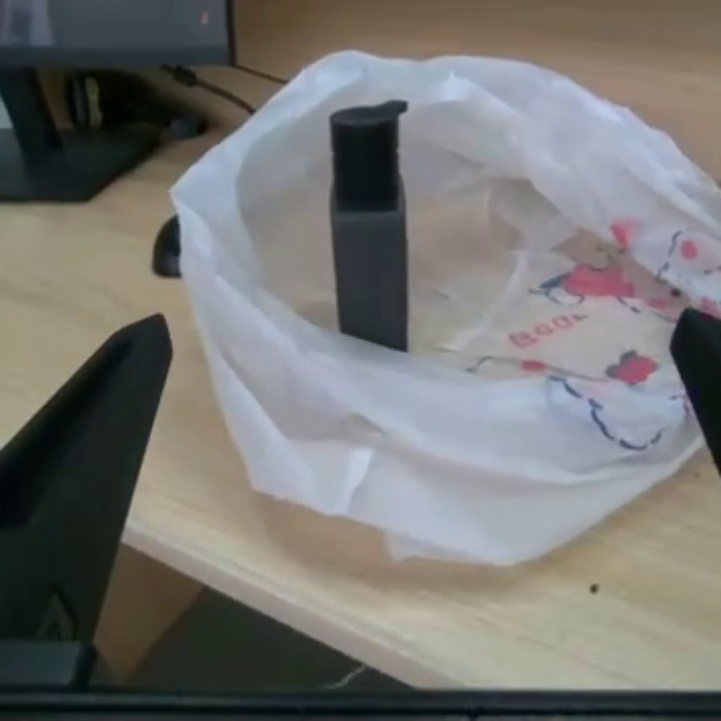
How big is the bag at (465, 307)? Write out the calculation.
Physical span: about 25.7 cm
Endpoints: (309, 66), (603, 518)
Span in pixels = sqrt((603 - 309)^2 + (518 - 66)^2) = 539 px
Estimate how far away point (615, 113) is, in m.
0.410
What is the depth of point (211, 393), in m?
0.368
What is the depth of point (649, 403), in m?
0.291
